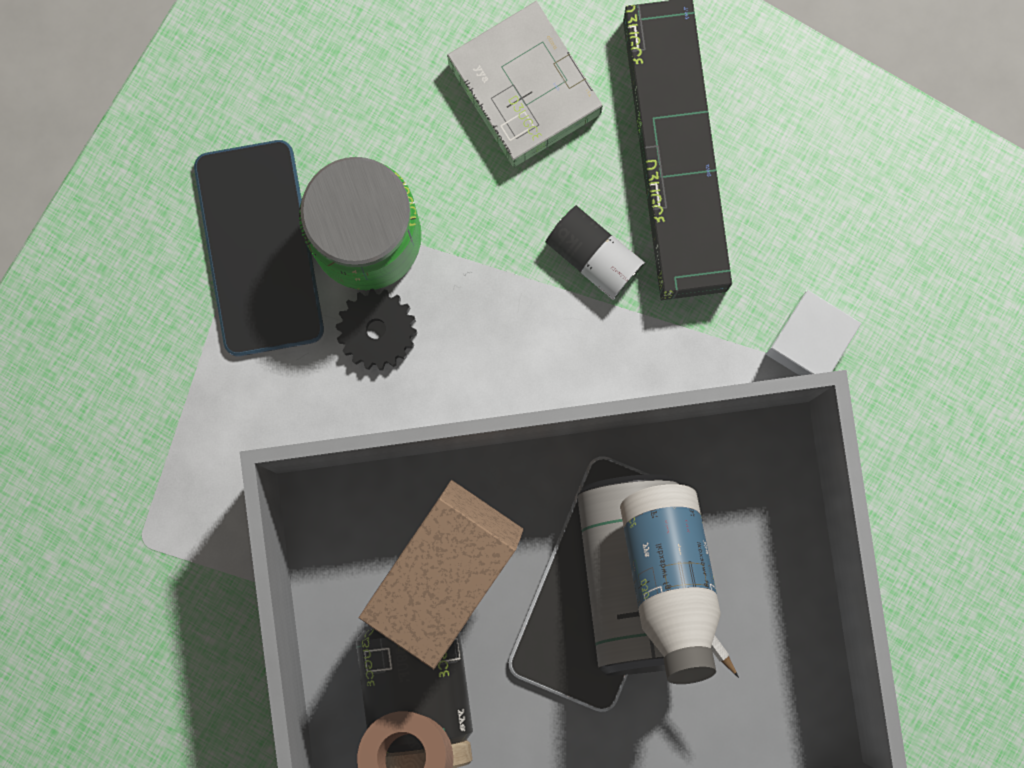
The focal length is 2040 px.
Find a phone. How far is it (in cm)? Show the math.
Location: (258, 248)
Endpoints: (241, 146), (276, 349)
Span in pixels = √((276 − 241)² + (349 − 146)²) = 206 px
Real span ≈ 14.2 cm
Depth = focal length × real span / span in pixels = 2040 × 14.2 / 206 = 140.6 cm
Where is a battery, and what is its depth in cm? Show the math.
Location: (594, 252)
Endpoints: (559, 222), (629, 281)
Span in pixels = √((629 − 559)² + (281 − 222)²) = 92 px
Real span ≈ 6.2 cm
Depth = focal length × real span / span in pixels = 2040 × 6.2 / 92 = 137.5 cm
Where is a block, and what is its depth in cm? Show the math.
Location: (813, 336)
Endpoints: (785, 321), (841, 355)
Span in pixels = √((841 − 785)² + (355 − 321)²) = 66 px
Real span ≈ 4.4 cm
Depth = focal length × real span / span in pixels = 2040 × 4.4 / 66 = 136.0 cm
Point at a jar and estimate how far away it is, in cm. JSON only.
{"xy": [416, 694], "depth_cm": 129.8}
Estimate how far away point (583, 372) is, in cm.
139.0
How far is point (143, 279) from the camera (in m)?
1.398
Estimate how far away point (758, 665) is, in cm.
136.7
